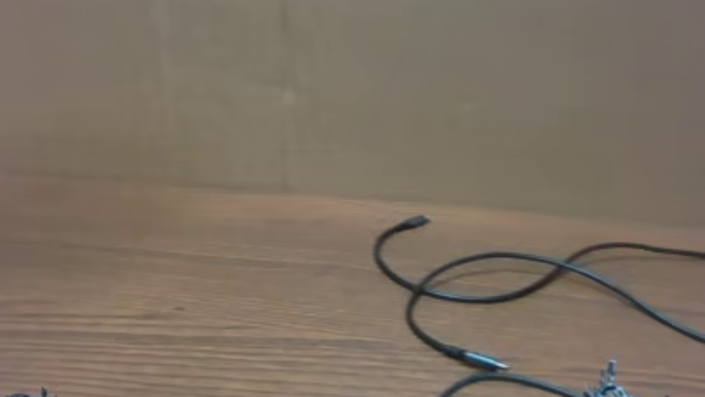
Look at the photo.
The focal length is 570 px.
Question: So how far is point (32, 265) from point (443, 49)? Report lengths in millimetres. Reply in plain English.
Answer: About 440 millimetres apart.

Question: I need to know which of point (380, 234) and point (401, 359) is farther from the camera. Reply in plain English.
Answer: My answer is point (380, 234).

Question: Compute the depth of point (68, 255) in camera coordinates. Report lengths in millimetres. Reply in plain English.
Answer: Roughly 512 millimetres.

